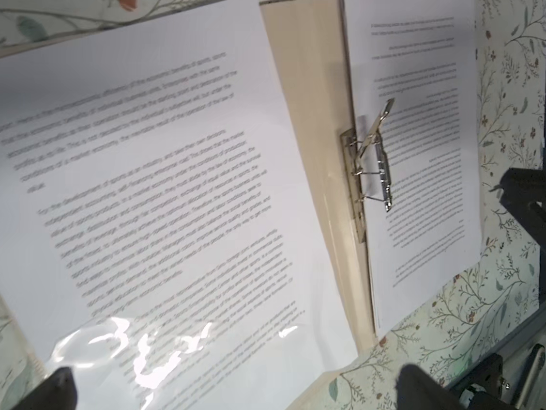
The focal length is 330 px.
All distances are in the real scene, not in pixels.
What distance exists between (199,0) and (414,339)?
389 millimetres

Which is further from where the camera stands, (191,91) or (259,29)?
(259,29)

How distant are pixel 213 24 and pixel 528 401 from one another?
2.287 ft

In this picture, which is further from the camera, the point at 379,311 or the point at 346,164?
the point at 379,311

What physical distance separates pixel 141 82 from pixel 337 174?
17.7cm

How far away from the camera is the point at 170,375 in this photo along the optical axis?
0.219 meters

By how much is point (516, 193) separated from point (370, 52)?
0.519 feet

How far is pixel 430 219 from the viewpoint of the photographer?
39.2cm

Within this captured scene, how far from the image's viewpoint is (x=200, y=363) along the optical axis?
23.2cm

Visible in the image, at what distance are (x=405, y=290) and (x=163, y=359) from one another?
10.51 inches

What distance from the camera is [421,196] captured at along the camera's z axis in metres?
0.377

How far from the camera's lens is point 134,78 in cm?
18.7

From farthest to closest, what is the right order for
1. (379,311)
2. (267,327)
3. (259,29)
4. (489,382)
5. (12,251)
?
1. (489,382)
2. (379,311)
3. (267,327)
4. (259,29)
5. (12,251)

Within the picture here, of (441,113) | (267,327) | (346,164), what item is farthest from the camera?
(441,113)

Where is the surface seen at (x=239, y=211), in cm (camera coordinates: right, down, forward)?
(-2.6, 0.4, 23.8)

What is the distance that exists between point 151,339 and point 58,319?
59 millimetres

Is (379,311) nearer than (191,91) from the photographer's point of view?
No

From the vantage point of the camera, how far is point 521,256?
54.8cm

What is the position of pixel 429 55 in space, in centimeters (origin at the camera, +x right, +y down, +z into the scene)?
(16.1, -14.7, 36.1)

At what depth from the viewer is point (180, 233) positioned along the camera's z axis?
0.213 m

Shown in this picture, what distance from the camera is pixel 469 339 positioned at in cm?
47.6

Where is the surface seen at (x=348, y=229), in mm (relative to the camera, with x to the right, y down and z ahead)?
(67, 21, 310)

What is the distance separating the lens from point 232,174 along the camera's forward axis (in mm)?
231
